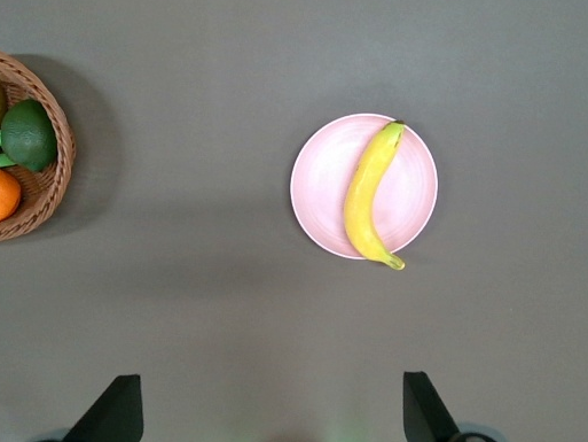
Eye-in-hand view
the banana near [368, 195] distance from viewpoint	591 mm.
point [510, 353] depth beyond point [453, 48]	91 mm.
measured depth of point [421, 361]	680 mm.
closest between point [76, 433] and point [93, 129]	Point [76, 433].
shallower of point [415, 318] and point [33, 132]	Point [33, 132].
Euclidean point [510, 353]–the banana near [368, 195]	342 mm.
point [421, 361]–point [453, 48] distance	455 mm.
